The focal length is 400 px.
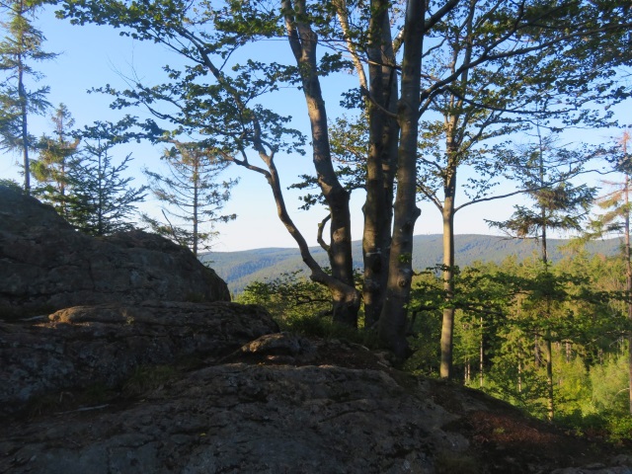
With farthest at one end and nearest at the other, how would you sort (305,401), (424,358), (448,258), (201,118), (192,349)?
1. (424,358)
2. (448,258)
3. (201,118)
4. (192,349)
5. (305,401)

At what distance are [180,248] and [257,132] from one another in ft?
12.0

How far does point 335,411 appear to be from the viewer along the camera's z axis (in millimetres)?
4191

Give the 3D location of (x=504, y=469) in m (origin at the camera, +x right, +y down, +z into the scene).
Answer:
(1.72, 2.13, 3.65)

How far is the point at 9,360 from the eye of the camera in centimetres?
402

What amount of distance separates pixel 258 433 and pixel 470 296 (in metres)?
4.92

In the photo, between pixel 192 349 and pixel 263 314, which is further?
pixel 263 314

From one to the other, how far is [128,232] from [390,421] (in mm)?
6747

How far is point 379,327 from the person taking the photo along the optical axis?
314 inches

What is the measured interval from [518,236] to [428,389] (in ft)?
58.9

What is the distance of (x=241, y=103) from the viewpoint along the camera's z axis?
31.0ft

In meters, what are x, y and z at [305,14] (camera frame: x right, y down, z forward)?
(-0.22, -4.65, 8.32)

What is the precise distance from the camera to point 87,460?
3078 millimetres

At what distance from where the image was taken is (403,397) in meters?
4.76

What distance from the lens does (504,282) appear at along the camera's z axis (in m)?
8.89

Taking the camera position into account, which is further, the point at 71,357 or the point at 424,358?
the point at 424,358

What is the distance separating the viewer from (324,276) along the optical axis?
380 inches

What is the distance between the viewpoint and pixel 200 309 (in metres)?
5.90

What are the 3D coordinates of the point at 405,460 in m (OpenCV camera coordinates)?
(0.82, 2.05, 3.65)

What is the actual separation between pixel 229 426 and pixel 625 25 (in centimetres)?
817

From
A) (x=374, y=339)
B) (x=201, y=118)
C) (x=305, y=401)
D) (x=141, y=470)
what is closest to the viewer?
(x=141, y=470)

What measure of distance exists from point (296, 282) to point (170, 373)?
1023 cm
